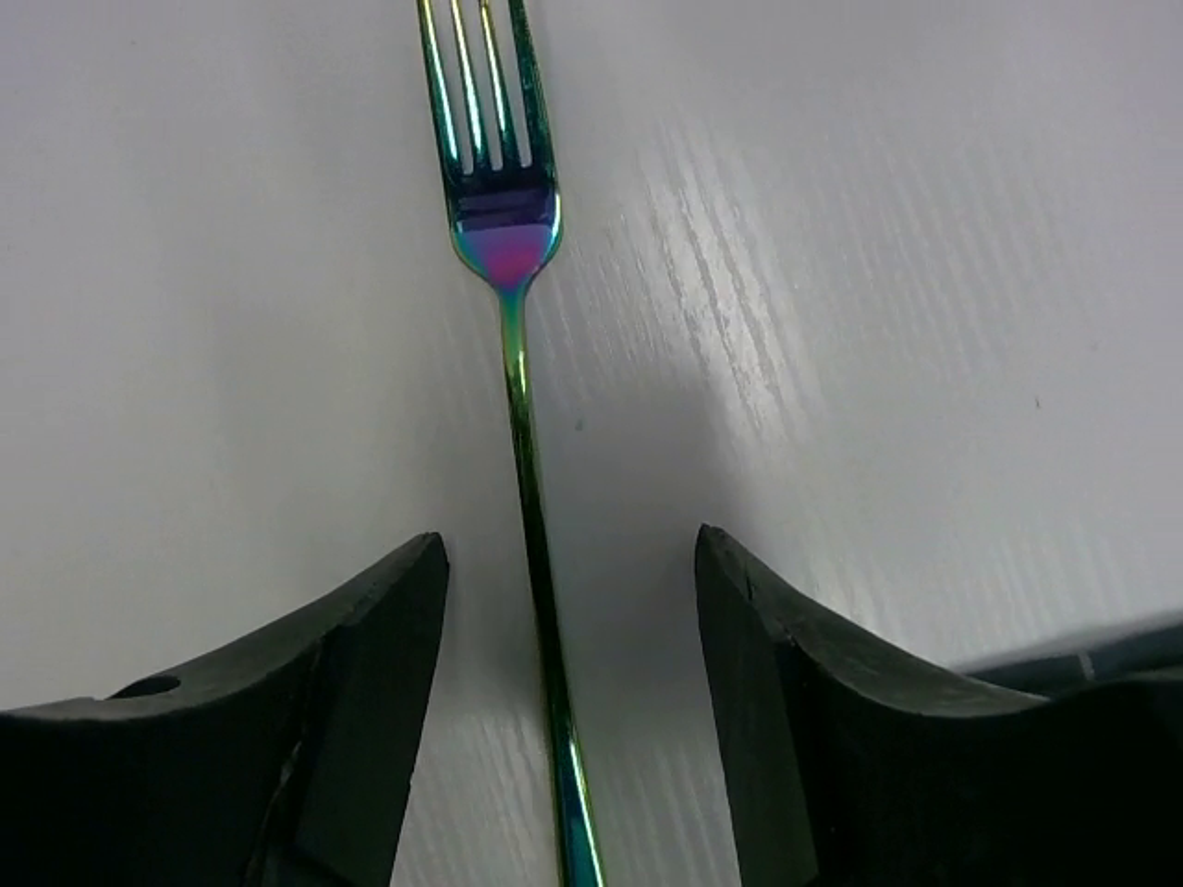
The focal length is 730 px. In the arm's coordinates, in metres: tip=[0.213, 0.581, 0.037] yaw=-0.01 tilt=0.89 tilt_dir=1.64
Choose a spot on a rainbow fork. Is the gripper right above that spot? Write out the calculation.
Rainbow fork: at (503, 239)
Spot straight below the gripper: (571, 541)
Error right in the image ≈ -0.012 m
Error up in the image ≈ 0.061 m
Image right, in the arm's axes = (cos(yaw), sin(yaw)) = (cos(-0.01), sin(-0.01)) = (1.000, -0.010)
Image up, in the arm's axes = (-sin(yaw), cos(yaw)) = (0.010, 1.000)
Move = error right × image right + error up × image up = -0.012 × (1.000, -0.010) + 0.061 × (0.010, 1.000) = (-0.011, 0.061) m
Target = tip + move = (0.213, 0.581) + (-0.011, 0.061) = (0.202, 0.642) m
Length of the move = √((-0.011)² + 0.061²) = 0.062 m
Lined up (within 0.02 m)? 0.062 ≥ 0.02, so no
